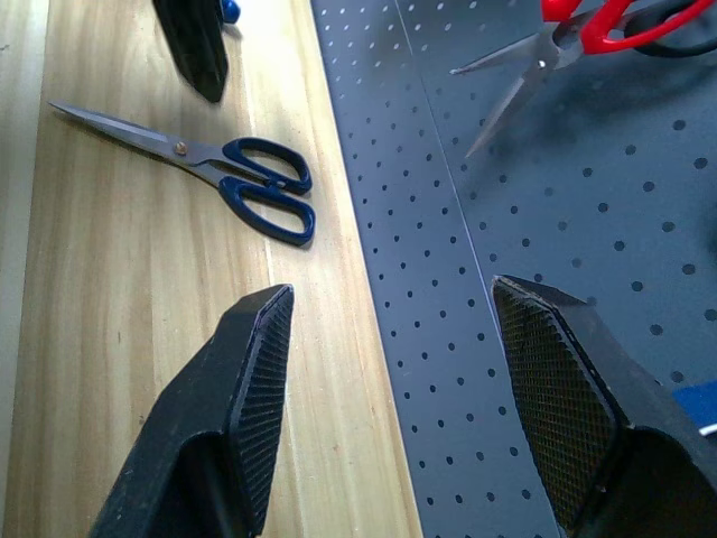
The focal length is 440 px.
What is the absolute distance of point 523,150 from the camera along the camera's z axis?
0.29 metres

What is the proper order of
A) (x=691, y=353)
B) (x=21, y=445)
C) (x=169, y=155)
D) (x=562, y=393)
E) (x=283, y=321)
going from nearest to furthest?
(x=562, y=393)
(x=283, y=321)
(x=21, y=445)
(x=691, y=353)
(x=169, y=155)

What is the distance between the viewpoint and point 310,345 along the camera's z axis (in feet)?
1.02

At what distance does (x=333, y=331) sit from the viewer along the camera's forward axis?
0.33 meters

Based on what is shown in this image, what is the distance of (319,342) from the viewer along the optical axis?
12.57 inches

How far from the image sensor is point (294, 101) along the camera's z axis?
1.329ft

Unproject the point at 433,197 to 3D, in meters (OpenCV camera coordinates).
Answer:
(0.062, -0.054, 0.344)

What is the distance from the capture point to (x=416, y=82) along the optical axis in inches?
14.51

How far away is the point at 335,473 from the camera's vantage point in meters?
0.28

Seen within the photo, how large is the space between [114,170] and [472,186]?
235mm

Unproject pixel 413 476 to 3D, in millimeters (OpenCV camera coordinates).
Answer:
(45, 156, 326)

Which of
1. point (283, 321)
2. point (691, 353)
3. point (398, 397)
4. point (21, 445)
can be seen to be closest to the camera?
point (283, 321)

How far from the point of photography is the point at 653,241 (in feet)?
0.78

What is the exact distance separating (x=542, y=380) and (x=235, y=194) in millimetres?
258

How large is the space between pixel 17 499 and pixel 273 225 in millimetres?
204

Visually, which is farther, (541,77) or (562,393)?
(541,77)

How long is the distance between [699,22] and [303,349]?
0.29 meters

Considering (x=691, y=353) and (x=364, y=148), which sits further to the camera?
(x=364, y=148)

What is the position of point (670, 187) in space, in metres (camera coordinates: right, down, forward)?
(0.170, -0.042, 0.234)

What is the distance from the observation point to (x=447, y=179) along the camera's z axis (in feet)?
1.10

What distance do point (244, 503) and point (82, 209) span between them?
0.740ft

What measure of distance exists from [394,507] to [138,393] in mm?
192

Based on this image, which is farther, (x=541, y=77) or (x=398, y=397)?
(x=398, y=397)
